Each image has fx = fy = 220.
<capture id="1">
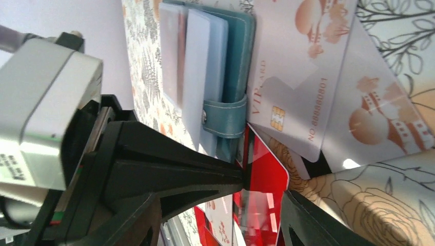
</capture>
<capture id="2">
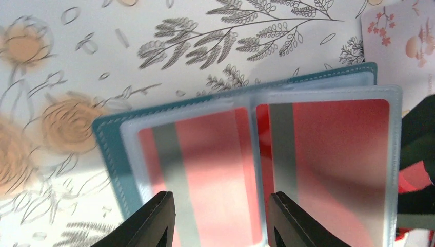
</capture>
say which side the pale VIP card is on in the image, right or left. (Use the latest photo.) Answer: right
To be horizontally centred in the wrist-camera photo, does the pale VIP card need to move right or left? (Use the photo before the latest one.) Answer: left
